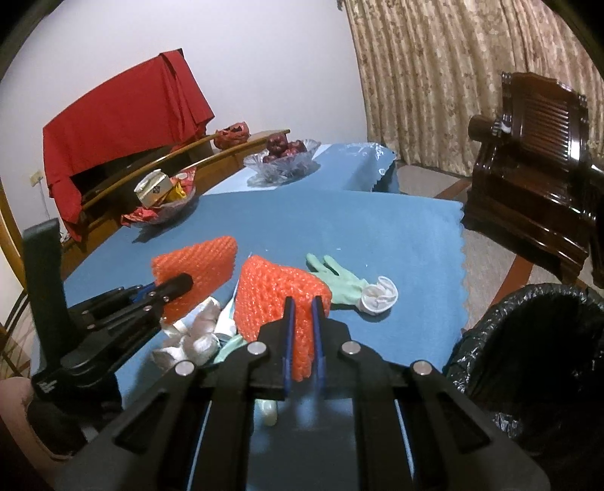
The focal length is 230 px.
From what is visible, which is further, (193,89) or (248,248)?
(193,89)

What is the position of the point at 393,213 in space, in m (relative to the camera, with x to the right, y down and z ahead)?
(0.171, -0.064, 0.410)

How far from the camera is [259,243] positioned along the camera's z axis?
0.44 m

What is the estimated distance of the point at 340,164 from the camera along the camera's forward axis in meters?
0.75

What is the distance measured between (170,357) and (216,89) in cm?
183.2

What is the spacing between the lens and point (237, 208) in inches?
23.52

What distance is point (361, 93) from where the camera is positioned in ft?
6.71

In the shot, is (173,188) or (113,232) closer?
(173,188)

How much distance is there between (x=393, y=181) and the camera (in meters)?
1.00

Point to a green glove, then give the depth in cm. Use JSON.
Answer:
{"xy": [340, 281], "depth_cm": 27.1}

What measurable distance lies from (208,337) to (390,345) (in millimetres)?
204

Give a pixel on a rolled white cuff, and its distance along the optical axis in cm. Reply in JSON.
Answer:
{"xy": [379, 300], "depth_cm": 23.7}

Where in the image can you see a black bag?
(529, 302)

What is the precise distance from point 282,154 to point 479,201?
1.01 m

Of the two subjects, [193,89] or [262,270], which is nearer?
[262,270]

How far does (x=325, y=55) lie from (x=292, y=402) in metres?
2.51

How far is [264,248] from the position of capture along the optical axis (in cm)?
42.4

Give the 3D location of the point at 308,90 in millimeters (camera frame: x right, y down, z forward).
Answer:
(48, -1437, 1761)

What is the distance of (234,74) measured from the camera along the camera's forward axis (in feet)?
4.54

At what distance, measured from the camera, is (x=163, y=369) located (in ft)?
0.77
